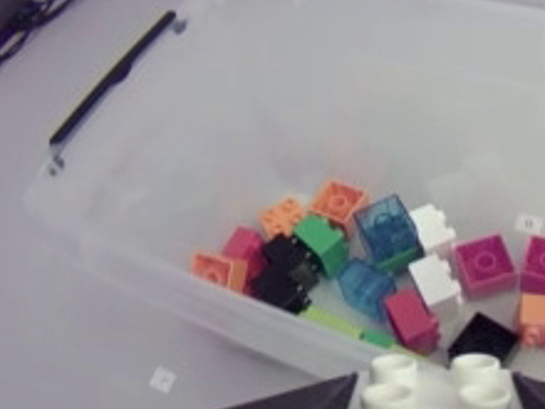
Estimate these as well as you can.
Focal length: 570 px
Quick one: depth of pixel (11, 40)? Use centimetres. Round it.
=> Close to 87 centimetres.
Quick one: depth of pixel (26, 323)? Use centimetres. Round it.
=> Close to 47 centimetres.
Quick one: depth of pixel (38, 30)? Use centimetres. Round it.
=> Close to 85 centimetres.
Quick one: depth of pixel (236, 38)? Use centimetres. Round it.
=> Close to 35 centimetres.
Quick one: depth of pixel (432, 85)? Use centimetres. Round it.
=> Close to 29 centimetres.
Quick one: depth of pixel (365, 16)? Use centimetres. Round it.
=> Close to 29 centimetres.
